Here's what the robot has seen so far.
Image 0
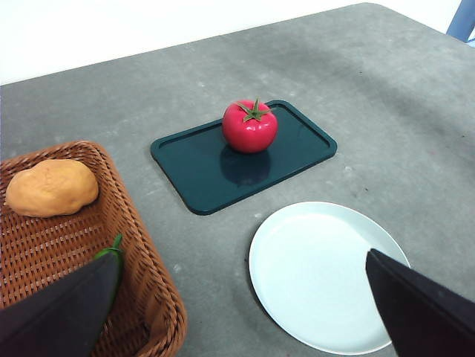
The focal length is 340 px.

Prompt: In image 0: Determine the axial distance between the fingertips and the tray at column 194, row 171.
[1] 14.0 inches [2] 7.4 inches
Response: [1] 14.0 inches

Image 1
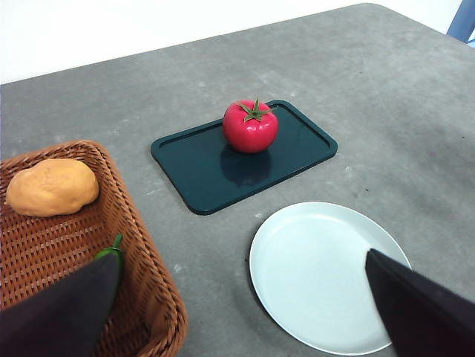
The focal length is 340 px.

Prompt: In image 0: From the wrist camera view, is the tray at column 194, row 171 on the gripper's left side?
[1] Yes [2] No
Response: [1] Yes

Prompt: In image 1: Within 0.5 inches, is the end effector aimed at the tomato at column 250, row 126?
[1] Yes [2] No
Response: [2] No

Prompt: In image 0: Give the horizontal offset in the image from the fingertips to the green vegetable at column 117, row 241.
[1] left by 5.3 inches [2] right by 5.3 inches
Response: [1] left by 5.3 inches

